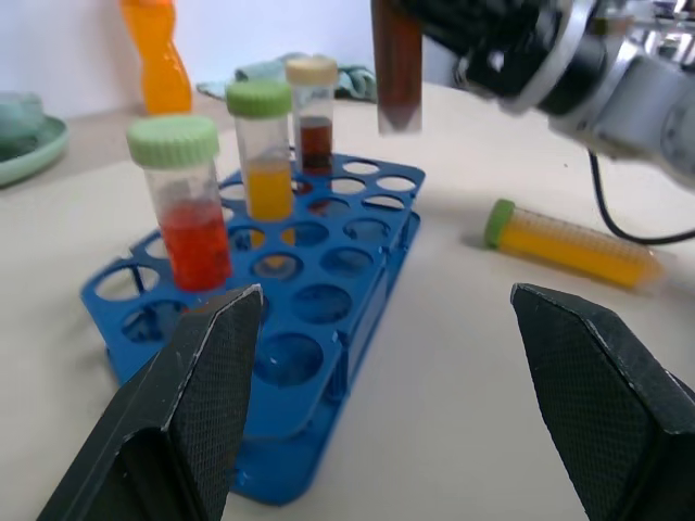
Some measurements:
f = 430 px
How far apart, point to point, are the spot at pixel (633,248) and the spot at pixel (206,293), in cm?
26.2 centimetres
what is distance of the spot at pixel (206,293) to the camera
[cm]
19.8 centimetres
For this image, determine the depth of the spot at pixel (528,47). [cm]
21.2 centimetres
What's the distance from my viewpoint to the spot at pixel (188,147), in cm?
16.1 centimetres
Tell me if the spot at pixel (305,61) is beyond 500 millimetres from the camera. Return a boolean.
false
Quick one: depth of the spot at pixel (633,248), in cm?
27.5 centimetres
